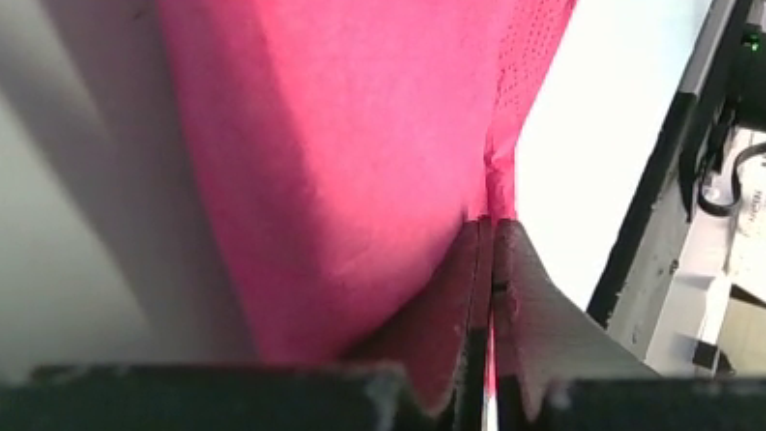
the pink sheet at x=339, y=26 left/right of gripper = Left
